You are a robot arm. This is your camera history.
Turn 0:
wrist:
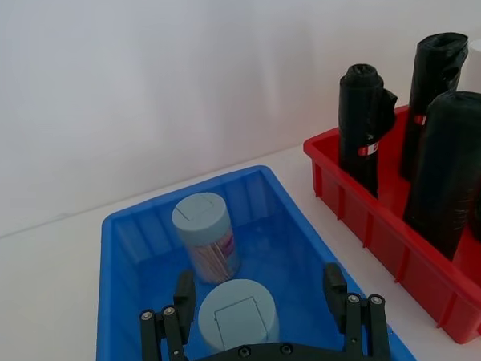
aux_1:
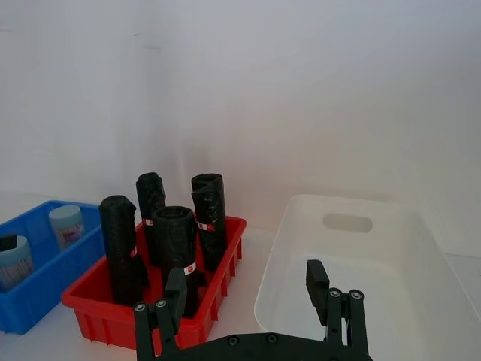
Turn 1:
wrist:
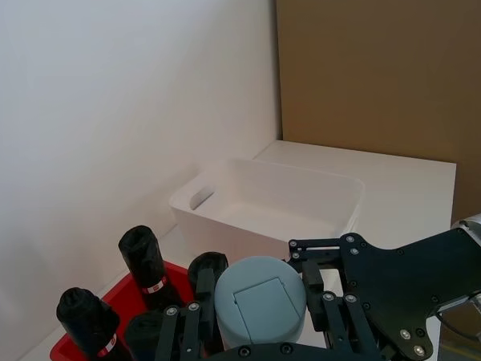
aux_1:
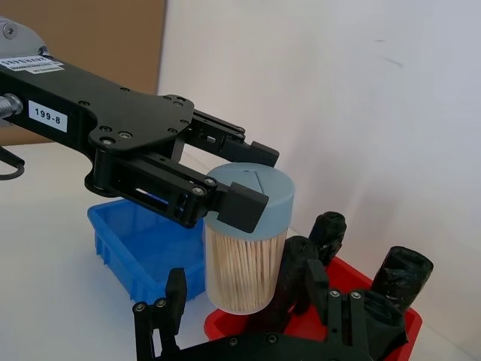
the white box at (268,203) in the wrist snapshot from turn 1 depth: 66.1 cm
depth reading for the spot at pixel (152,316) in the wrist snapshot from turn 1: 28.8 cm
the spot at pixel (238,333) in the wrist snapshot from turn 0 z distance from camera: 18.3 cm
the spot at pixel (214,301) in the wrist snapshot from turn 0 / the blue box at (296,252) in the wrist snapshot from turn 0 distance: 11.0 cm
